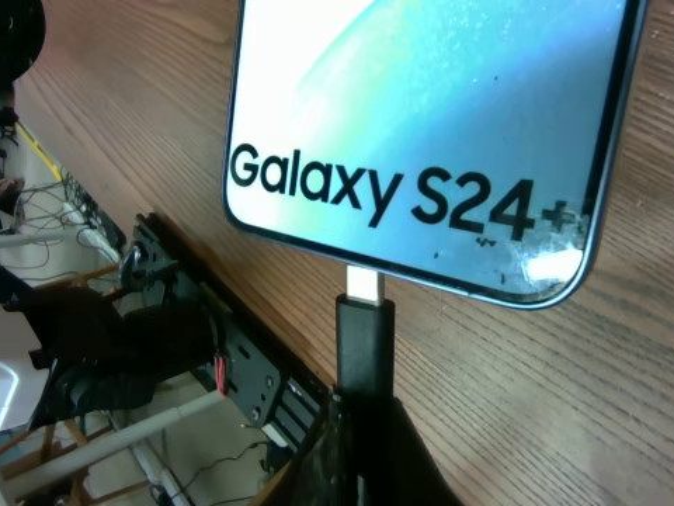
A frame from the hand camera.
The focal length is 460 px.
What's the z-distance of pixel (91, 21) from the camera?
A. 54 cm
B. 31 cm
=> A
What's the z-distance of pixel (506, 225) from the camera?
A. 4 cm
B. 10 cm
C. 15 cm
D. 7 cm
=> D
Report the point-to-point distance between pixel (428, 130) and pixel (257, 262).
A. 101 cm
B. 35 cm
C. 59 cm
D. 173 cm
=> B
